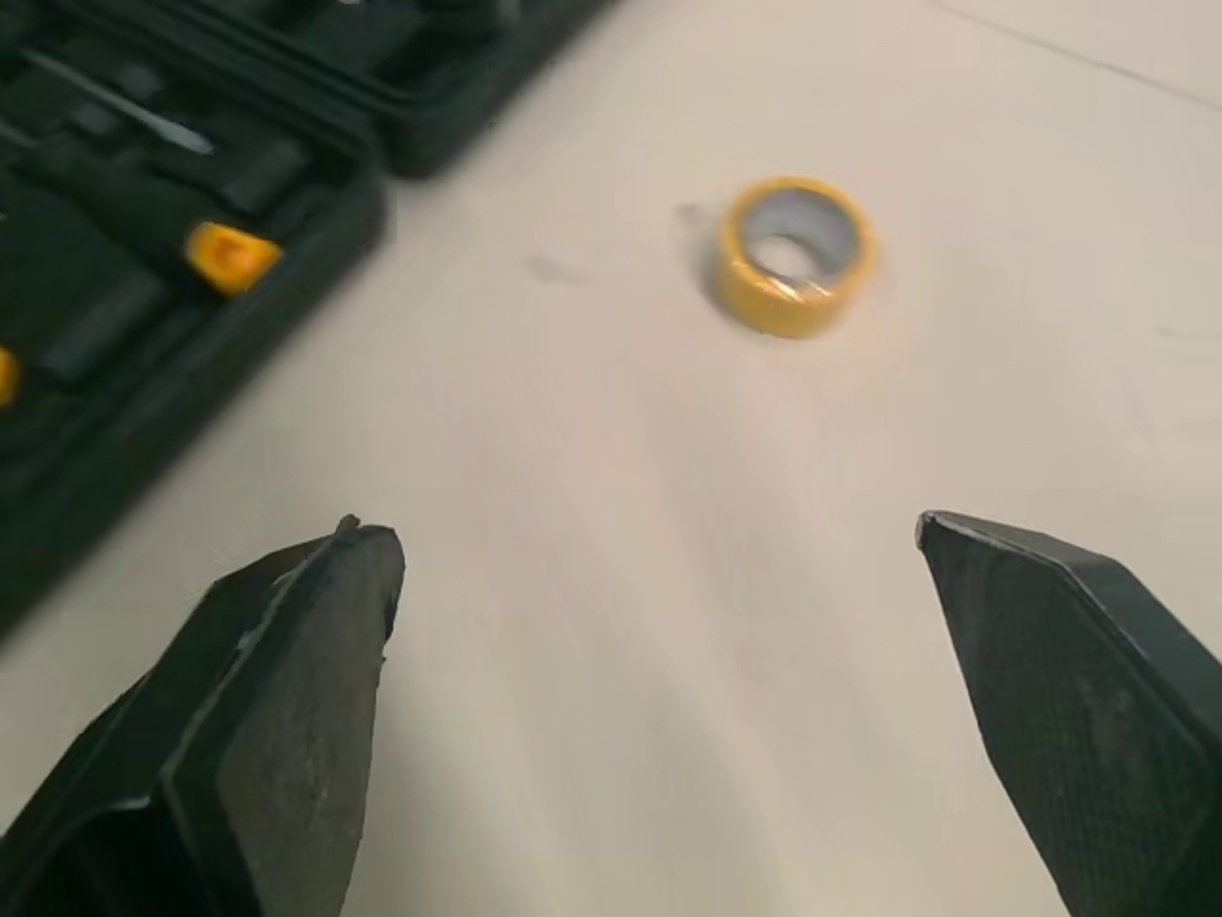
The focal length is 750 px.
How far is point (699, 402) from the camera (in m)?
0.204
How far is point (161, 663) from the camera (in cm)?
6.1
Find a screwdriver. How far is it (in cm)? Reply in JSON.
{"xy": [172, 224], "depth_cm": 20.9}
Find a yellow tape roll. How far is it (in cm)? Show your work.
Location: (804, 211)
Edge pixels: (732, 209), (847, 300)
Span in pixels = √((847 − 732)² + (300 − 209)²) = 147 px
Actual span ≈ 4.4 cm
Distance from the camera = focal length × actual span ÷ span in pixels = 750 × 4.4 ÷ 147 = 22.4 cm
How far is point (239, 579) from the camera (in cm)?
7.2
